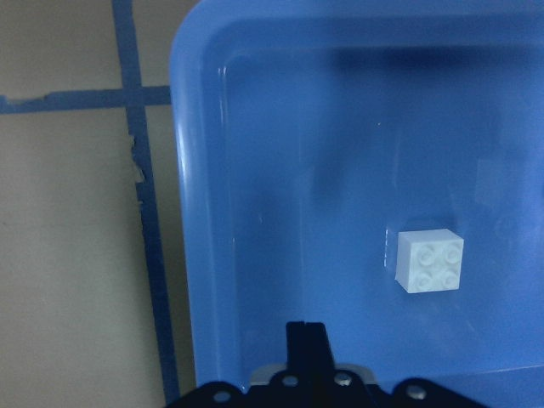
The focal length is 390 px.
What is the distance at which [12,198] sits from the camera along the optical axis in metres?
0.22

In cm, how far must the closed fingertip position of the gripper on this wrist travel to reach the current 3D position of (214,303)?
6.8

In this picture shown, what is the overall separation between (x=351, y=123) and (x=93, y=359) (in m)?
0.21

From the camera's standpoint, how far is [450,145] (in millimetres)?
232

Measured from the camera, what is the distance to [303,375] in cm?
11.7

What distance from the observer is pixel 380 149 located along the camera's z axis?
229mm

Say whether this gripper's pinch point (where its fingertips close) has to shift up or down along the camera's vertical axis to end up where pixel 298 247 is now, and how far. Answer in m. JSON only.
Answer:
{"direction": "up", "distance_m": 0.032}

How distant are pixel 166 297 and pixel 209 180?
0.09 meters

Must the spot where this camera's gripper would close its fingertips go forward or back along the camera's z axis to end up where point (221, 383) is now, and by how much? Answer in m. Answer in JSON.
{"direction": "back", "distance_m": 0.051}

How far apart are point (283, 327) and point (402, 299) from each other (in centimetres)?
8.0

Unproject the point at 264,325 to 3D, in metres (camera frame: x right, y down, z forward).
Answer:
(-0.006, 0.076, 0.251)

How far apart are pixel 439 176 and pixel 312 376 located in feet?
0.53

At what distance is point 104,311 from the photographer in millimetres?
239

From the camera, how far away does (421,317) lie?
26.2 centimetres

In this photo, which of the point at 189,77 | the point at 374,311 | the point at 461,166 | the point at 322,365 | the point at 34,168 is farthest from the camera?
the point at 374,311

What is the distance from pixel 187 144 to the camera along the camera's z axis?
18.6 centimetres

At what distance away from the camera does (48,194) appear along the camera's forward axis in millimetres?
217

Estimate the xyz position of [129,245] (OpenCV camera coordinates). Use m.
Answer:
(-0.084, 0.023, 0.229)

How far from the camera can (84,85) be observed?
0.20 m

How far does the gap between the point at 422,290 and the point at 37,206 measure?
224 millimetres

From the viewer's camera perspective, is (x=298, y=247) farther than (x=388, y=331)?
No

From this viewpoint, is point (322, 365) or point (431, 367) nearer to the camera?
point (322, 365)

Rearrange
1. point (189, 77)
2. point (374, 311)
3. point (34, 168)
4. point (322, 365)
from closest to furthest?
point (322, 365), point (189, 77), point (34, 168), point (374, 311)

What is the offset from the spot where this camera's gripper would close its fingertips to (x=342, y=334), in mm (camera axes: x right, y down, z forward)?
(32, 27, 99)

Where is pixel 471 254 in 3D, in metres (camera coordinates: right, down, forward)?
(0.127, 0.031, 0.253)

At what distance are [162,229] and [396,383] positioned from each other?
0.19 metres

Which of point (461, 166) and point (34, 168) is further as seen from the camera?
point (461, 166)
